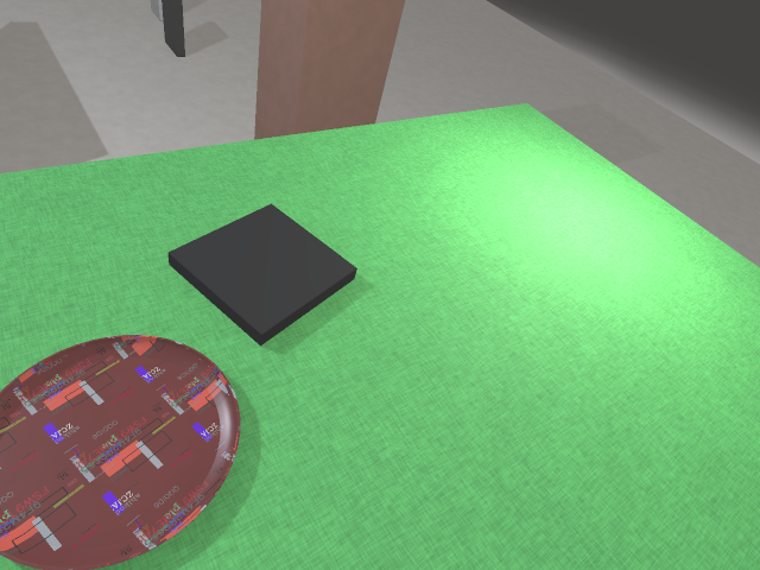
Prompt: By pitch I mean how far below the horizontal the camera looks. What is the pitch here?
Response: 44 degrees

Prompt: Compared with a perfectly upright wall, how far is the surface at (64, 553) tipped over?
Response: 68 degrees

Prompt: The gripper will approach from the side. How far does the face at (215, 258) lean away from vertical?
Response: 90 degrees

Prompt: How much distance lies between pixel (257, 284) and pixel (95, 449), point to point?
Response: 0.21 metres

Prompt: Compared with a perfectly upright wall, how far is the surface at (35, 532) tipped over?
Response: 89 degrees

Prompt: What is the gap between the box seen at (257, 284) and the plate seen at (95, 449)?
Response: 0.05 metres

